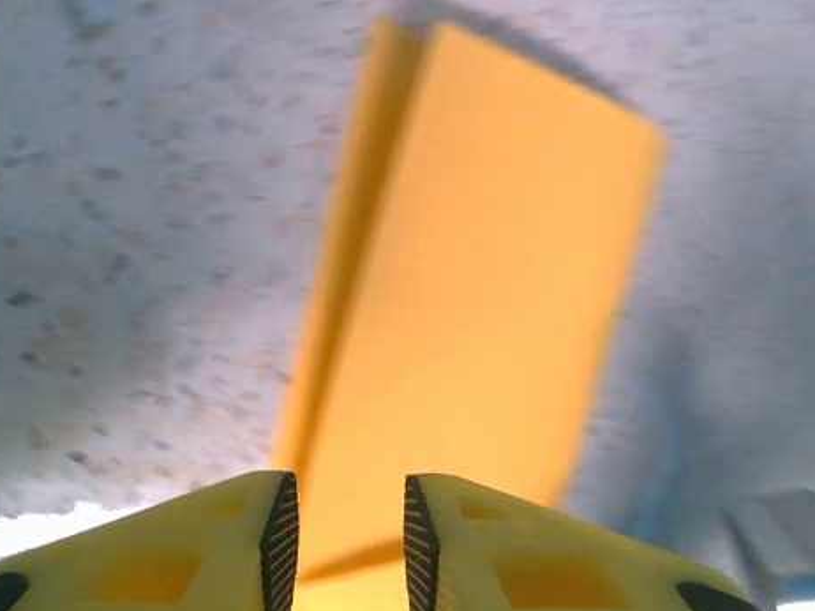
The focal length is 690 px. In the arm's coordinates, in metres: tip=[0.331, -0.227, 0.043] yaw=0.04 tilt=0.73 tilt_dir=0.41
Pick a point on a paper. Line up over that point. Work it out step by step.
Paper: at (484, 288)
Spot straight below the gripper: (228, 416)
Offset right in the image ≈ 0.065 m
Offset up in the image ≈ 0.011 m
Image right, in the arm's axes = (cos(yaw), sin(yaw)) = (cos(0.04), sin(0.04)) = (0.999, 0.040)
Image up, in the arm's axes = (-sin(yaw), cos(yaw)) = (-0.040, 0.999)
Move = offset right × image right + offset up × image up = 0.065 × (0.999, 0.040) + 0.011 × (-0.040, 0.999) = (0.064, 0.014) m
Goal = tip + move = (0.331, -0.227) + (0.064, 0.014) = (0.395, -0.213) m
Distance to move = √(0.064² + 0.014²) = 0.066 m
Already lined up (within 0.02 m)? 0.066 ≥ 0.02, so no
